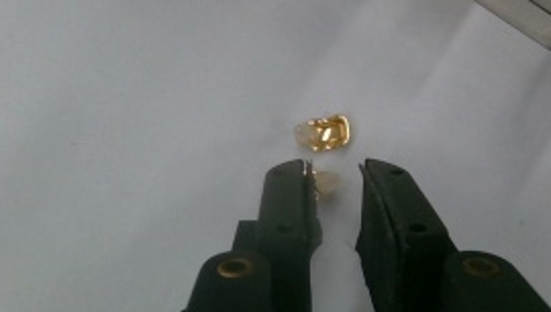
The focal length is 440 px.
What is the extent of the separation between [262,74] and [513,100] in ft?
0.245

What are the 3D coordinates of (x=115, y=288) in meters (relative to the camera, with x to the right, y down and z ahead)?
(-0.046, 0.038, 0.129)

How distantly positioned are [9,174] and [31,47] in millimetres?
39

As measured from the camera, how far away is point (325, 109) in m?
0.131

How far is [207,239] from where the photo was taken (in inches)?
5.06

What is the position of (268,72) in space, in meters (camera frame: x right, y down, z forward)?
(-0.002, -0.025, 0.134)

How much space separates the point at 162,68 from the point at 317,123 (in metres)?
0.050

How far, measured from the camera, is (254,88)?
13.3 cm

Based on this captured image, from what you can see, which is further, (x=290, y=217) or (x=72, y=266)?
(x=72, y=266)

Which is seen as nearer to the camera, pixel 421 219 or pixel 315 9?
pixel 421 219

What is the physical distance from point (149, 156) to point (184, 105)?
1.8cm

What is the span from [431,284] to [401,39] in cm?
8.3

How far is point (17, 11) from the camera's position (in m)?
0.141

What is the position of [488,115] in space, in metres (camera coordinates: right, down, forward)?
(0.063, -0.012, 0.128)

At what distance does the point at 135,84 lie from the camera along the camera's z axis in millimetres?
136

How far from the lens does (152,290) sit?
0.128m

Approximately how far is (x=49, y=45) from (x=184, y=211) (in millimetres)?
66

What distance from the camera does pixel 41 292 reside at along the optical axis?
13.0 cm

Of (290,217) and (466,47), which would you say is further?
(466,47)

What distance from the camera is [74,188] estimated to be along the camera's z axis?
13.3 cm

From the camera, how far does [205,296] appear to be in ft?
0.210
